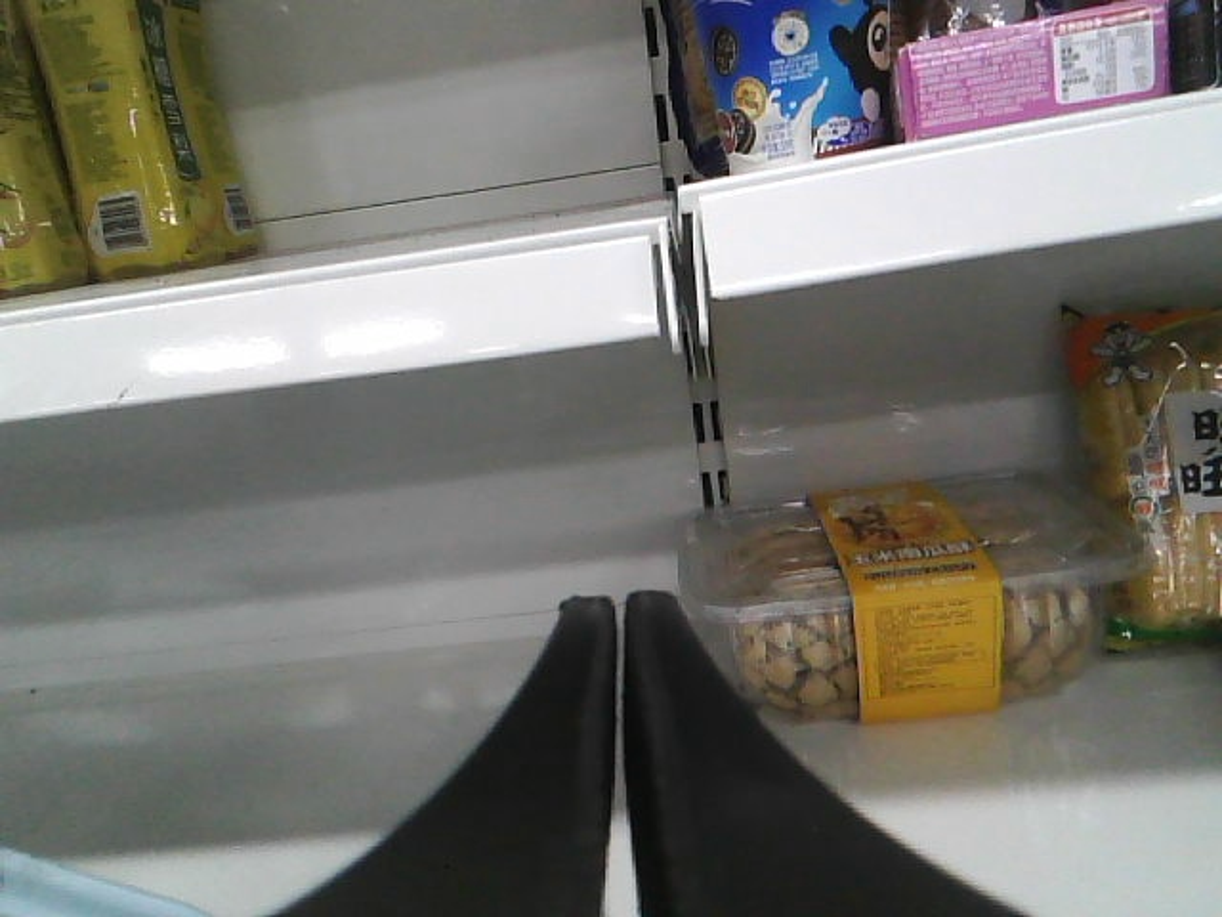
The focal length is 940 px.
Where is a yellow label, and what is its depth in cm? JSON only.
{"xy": [923, 581], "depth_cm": 47.1}
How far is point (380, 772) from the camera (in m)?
0.547
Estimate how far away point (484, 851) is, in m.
0.065
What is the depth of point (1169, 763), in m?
0.446
